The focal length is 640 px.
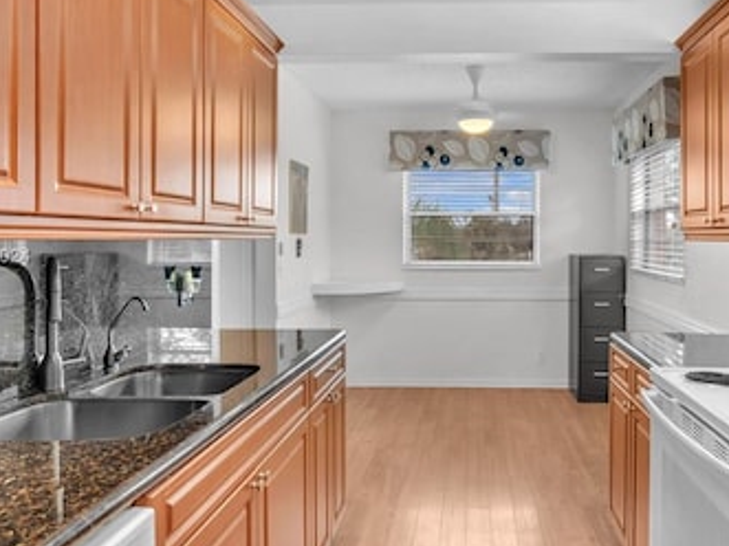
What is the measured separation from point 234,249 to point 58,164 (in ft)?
8.30

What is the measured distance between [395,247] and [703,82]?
3738mm

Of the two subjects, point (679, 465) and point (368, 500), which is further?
point (368, 500)

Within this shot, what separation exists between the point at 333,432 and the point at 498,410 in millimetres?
2615

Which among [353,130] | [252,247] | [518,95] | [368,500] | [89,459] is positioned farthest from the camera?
[353,130]

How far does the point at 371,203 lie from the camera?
603 centimetres

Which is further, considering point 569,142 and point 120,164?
point 569,142

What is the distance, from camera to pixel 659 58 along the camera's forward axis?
3051mm

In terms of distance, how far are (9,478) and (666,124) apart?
368 centimetres

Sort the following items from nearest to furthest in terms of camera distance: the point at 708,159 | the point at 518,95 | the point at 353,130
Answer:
the point at 708,159 → the point at 518,95 → the point at 353,130

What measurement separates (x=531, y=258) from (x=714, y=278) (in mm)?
2477

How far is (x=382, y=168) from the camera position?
19.7 feet

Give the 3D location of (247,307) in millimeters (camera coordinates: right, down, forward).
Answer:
(-714, 212, 4226)

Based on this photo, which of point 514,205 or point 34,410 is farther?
point 514,205

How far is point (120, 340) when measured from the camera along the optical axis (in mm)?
2582

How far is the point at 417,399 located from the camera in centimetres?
549

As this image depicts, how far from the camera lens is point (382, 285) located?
5.71 meters

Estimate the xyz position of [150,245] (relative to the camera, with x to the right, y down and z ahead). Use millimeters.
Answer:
(-871, -119, 2831)

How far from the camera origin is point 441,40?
125 inches

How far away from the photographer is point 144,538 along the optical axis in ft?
3.94

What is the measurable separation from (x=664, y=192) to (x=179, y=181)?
3549 millimetres

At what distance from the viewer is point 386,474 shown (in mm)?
3808

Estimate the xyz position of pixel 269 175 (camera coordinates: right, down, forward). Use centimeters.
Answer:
(-41, -45, 301)
